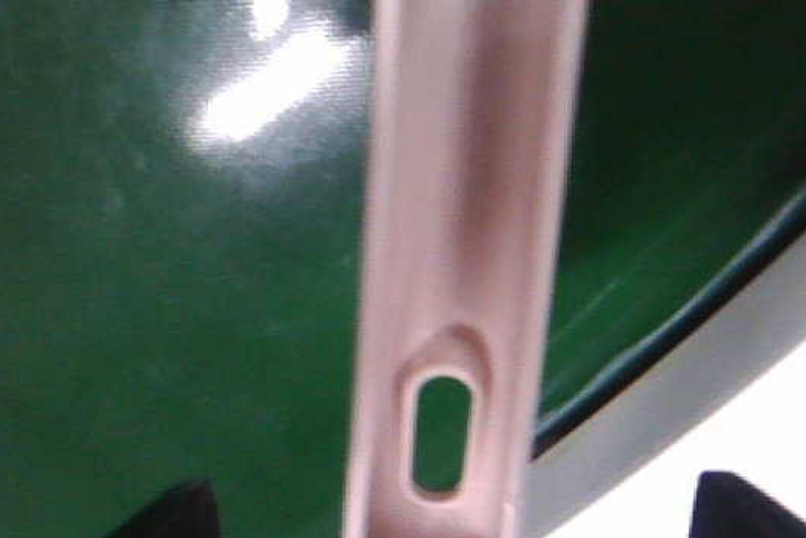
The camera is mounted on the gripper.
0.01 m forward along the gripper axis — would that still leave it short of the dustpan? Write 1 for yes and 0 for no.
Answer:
1
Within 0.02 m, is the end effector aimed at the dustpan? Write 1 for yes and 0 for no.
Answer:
0
